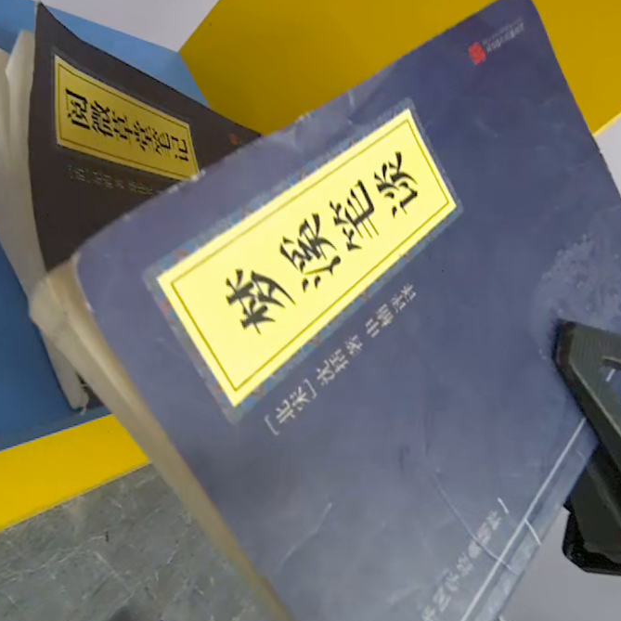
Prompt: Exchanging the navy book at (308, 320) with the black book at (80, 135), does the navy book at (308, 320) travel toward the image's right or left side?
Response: Left.

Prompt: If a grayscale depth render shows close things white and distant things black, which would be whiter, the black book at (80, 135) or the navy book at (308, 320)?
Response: The navy book.

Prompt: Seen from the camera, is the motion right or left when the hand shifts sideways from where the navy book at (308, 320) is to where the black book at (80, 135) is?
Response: Left.

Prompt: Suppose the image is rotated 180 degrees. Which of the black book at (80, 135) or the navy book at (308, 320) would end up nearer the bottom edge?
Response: The black book.

